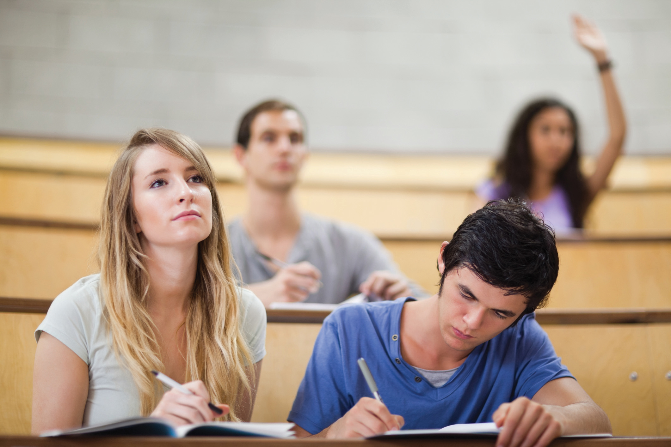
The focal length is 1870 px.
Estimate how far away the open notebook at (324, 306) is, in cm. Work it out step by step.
Endpoints: (271, 309), (368, 299)
True size ≈ 15.8 cm
Apparent size = √((368 − 271)² + (309 − 299)²) = 98 px
Distance from the camera = focal length × true size / apparent size = 1870 × 15.8 / 98 = 301.5 cm
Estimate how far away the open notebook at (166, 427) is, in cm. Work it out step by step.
Endpoints: (46, 432), (293, 432)
True size ≈ 33.1 cm
Apparent size = 293 − 46 = 247 px
Distance from the camera = focal length × true size / apparent size = 1870 × 33.1 / 247 = 250.6 cm
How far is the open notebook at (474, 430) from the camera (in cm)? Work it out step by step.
Endpoints: (366, 437), (612, 436)
True size ≈ 33.4 cm
Apparent size = √((612 − 366)² + (437 − 436)²) = 246 px
Distance from the camera = focal length × true size / apparent size = 1870 × 33.4 / 246 = 253.9 cm
